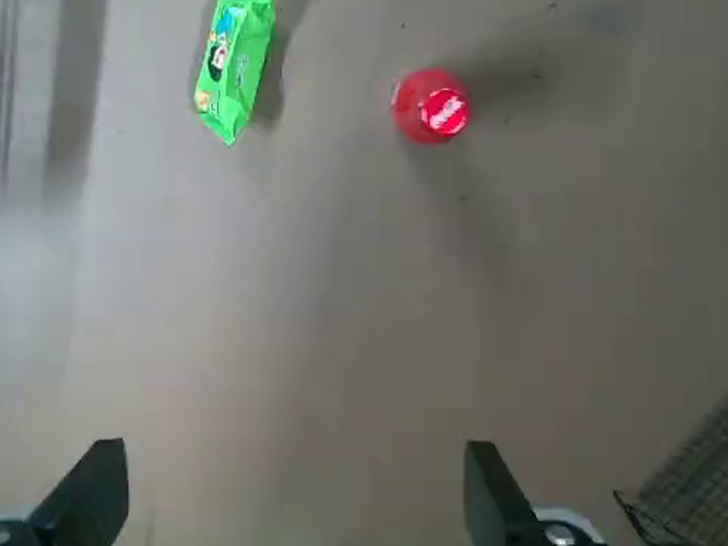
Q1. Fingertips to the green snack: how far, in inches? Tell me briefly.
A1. It's 14.4 inches.

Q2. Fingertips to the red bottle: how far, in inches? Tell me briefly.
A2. It's 8.7 inches.

